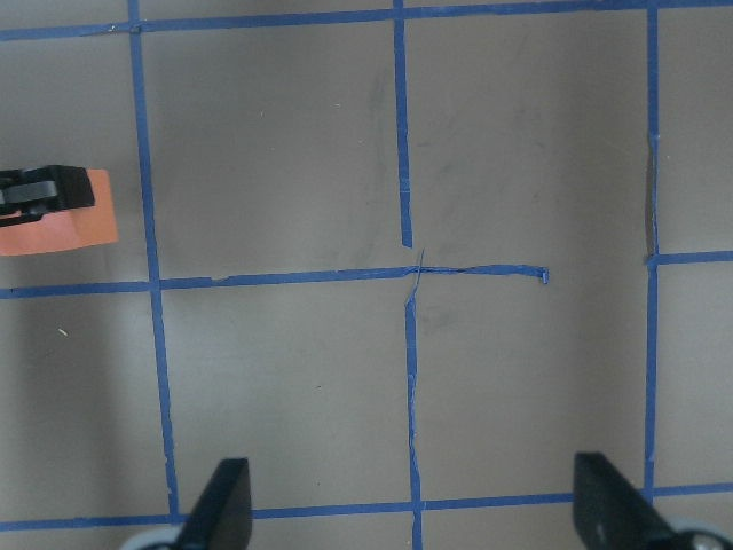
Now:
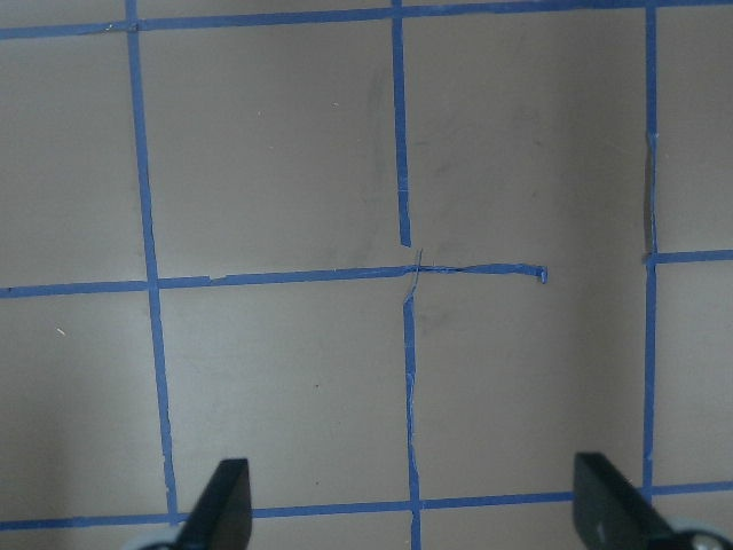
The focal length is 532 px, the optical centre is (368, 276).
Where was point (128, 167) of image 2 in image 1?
[130, 168]
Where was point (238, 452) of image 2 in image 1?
[239, 452]
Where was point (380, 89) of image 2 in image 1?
[382, 91]
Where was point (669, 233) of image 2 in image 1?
[670, 234]
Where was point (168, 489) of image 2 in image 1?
[170, 491]
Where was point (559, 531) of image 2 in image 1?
[560, 532]
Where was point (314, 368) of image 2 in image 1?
[315, 369]
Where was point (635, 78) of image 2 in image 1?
[636, 79]
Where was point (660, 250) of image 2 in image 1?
[661, 251]
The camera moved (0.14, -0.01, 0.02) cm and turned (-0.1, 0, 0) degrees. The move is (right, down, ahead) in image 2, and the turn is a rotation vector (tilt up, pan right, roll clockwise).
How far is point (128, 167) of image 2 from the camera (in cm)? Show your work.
Same point in image 1: (130, 168)
Lens distortion: small
Without the rotation = (130, 168) rotated by (0.1, 0, 0) degrees = (130, 167)
Parallax in x = 130 − 128 = 2 px, too small to triangulate
Estimated depth ≈ 49.1 cm
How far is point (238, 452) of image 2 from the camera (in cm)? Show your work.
Same point in image 1: (239, 452)
Lens distortion: small
Without the rotation = (239, 452) rotated by (0.1, 0, 0) degrees = (239, 451)
Parallax in x = 239 − 238 = 1 px, too small to triangulate
Estimated depth ≈ 52.3 cm
